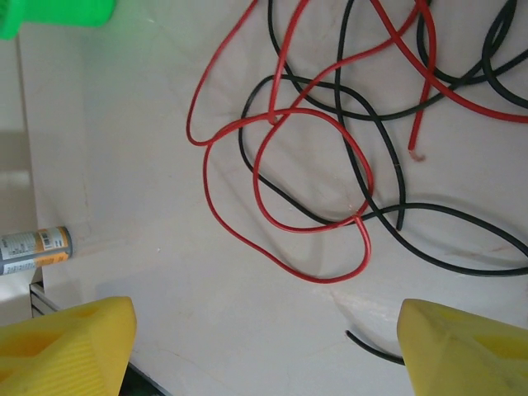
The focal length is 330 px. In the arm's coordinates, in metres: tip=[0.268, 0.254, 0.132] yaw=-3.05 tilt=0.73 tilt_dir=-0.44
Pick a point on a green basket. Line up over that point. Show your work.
Green basket: at (74, 12)
Spot straight below the gripper: (392, 236)
Gap right in the image ≈ -0.284 m
Gap up in the image ≈ 0.180 m
Image right, in the arm's axes = (cos(yaw), sin(yaw)) = (cos(-3.05), sin(-3.05)) = (-0.996, -0.091)
Image up, in the arm's axes = (-sin(yaw), cos(yaw)) = (0.091, -0.996)
Move = gap right × image right + gap up × image up = -0.284 × (-0.996, -0.091) + 0.180 × (0.091, -0.996) = (0.299, -0.153) m
Target = tip + move = (0.268, 0.254) + (0.299, -0.153) = (0.567, 0.101) m
Distance to move = √(0.299² + (-0.153)²) = 0.336 m
Lined up to begin with (within 0.02 m)? 0.336 ≥ 0.02, so no
